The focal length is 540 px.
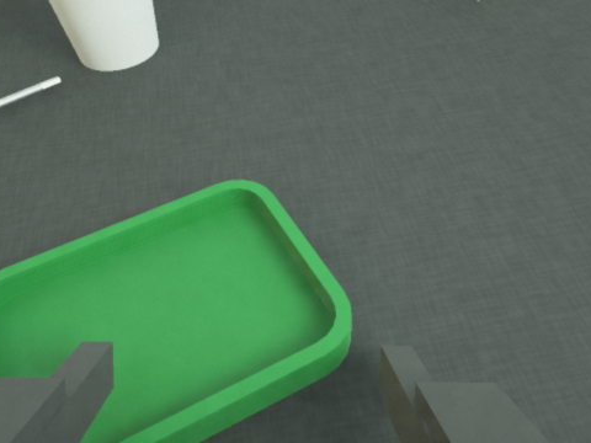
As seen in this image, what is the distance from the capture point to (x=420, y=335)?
18.0 cm

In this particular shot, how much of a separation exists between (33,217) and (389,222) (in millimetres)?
150

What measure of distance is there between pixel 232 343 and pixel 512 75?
19.9 centimetres

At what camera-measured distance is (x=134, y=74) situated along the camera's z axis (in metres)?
0.30

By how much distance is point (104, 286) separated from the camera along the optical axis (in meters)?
0.20

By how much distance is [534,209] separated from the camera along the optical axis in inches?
8.45

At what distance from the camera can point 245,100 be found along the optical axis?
0.904 ft

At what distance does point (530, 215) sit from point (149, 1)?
8.84 inches

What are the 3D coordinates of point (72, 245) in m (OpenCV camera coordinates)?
(-0.083, 0.009, 0.197)

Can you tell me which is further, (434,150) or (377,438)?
(434,150)

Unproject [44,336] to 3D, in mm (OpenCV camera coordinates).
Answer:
(-87, 40, 184)

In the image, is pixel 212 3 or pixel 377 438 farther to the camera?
pixel 212 3

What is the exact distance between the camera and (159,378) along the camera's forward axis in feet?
0.56

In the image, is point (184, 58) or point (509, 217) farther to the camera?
point (184, 58)

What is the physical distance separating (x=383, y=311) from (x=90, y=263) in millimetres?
111

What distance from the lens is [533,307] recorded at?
0.18 metres

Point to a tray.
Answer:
(170, 315)

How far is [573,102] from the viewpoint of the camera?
0.847 feet
